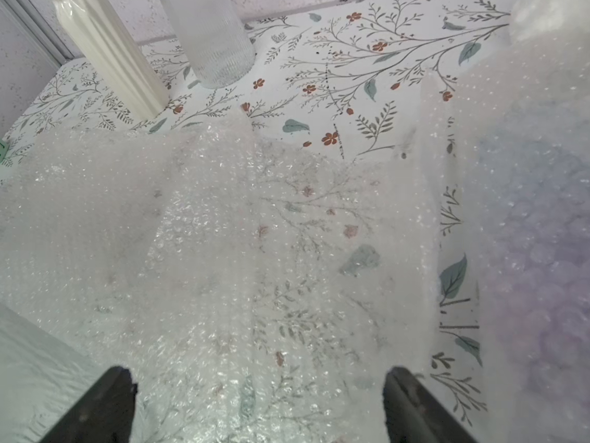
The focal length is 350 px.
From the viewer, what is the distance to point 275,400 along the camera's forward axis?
0.244 metres

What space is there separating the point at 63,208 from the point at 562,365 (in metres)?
0.480

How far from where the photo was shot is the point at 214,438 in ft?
0.795

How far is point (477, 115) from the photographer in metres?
0.253

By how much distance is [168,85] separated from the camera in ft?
1.615

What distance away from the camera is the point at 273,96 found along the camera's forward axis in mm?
408

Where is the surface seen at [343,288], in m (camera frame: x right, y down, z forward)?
(0.035, 0.045, 0.269)

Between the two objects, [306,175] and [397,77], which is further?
[397,77]

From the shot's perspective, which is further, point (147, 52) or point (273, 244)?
point (147, 52)

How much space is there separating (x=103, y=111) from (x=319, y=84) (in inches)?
13.83

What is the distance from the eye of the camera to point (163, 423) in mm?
255

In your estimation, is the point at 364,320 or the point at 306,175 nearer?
the point at 364,320

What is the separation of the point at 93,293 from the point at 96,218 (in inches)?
3.72

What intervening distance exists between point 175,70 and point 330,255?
39.5 centimetres

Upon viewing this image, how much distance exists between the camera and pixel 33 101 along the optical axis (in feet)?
2.002

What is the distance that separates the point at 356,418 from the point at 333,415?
1.4 cm

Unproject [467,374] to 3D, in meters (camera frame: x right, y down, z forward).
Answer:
(0.099, 0.082, 0.225)

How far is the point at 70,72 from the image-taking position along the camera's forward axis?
0.628m

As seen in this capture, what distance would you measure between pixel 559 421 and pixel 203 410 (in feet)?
0.675

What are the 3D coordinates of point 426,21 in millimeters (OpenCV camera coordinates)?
(147, -212, 397)

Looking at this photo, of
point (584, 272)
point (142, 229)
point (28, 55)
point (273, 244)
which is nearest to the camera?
point (584, 272)

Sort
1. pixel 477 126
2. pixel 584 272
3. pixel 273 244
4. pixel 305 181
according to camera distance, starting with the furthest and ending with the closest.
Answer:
pixel 305 181 → pixel 273 244 → pixel 477 126 → pixel 584 272

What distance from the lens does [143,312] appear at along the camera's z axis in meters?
0.306
